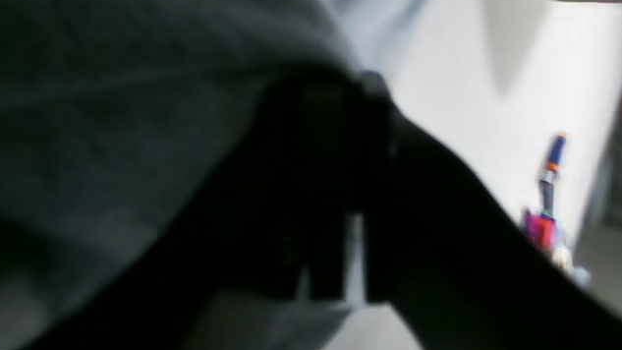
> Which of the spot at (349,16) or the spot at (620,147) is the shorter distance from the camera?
The spot at (349,16)
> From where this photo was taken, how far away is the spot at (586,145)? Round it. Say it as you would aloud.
One hundred eight centimetres
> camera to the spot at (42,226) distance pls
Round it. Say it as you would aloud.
Fifteen centimetres
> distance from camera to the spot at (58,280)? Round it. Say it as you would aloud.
Sixteen centimetres
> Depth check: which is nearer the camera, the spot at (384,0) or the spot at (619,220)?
The spot at (384,0)
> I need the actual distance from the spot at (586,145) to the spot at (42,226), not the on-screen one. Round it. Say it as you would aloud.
One hundred thirteen centimetres
